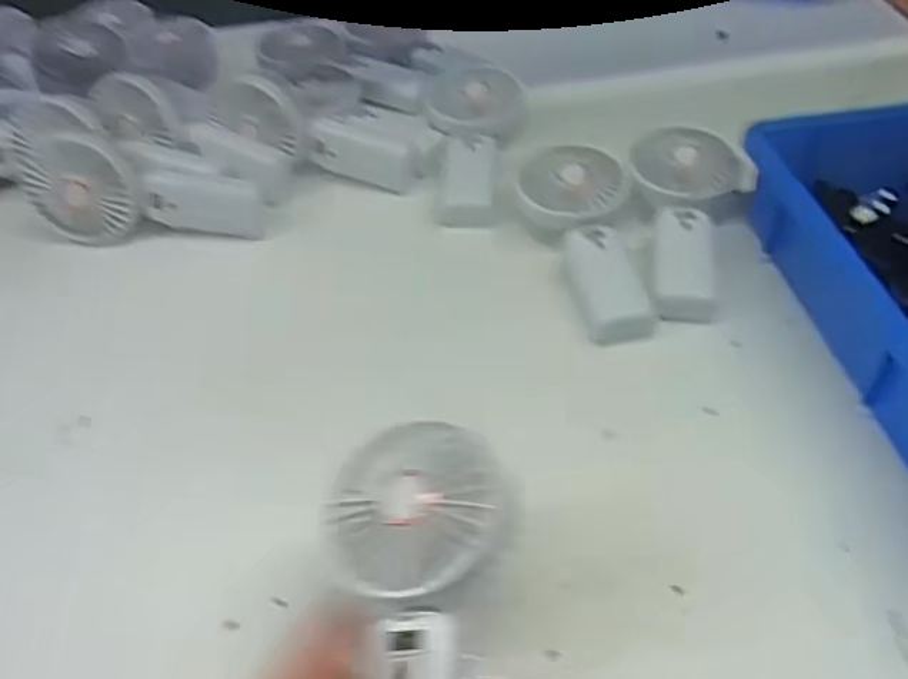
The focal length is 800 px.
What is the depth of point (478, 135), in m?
0.684
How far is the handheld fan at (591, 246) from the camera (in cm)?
59.2
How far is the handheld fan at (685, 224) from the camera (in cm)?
59.6
